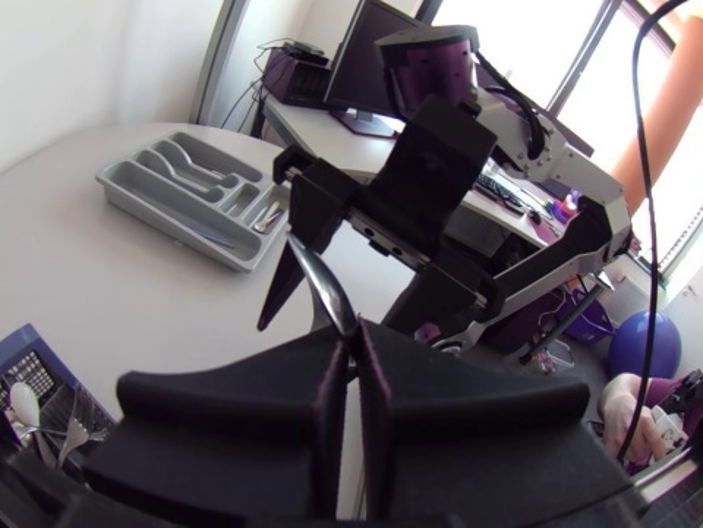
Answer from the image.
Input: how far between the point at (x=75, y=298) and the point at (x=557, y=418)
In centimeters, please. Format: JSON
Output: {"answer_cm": 53.6}
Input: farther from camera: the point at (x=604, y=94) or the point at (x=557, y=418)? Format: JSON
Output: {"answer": "point at (x=604, y=94)"}
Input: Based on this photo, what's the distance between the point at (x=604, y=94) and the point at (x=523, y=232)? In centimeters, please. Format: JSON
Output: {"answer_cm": 152.2}
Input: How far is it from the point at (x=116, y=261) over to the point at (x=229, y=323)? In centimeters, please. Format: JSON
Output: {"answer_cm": 21.5}
